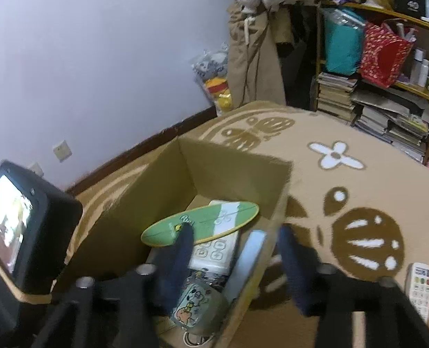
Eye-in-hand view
Between the tan patterned carpet at pixel 358,186 and pixel 208,27, which is at greater depth?
1) pixel 208,27 2) the tan patterned carpet at pixel 358,186
1) pixel 208,27

So which is further, pixel 317,98 or pixel 80,271?
1) pixel 317,98 2) pixel 80,271
1) pixel 317,98

80 mm — is pixel 219,308 closer than that to the camera?
1) No 2) Yes
1) No

From the camera's viewpoint, is pixel 79,88 closer in than pixel 223,53?
1) Yes 2) No
1) Yes

Give me the depth of pixel 342,236.
1) 230 mm 2) 123 mm
1) 230 mm

How far off is pixel 219,308 from the tan patterned carpet at pixel 358,186?
1) 92 mm 2) 54 mm 3) 157 mm 4) 268 mm
4) 268 mm

How far apart, point to point, are pixel 342,236 and pixel 317,98?
1) 658 mm 2) 942 mm
2) 942 mm

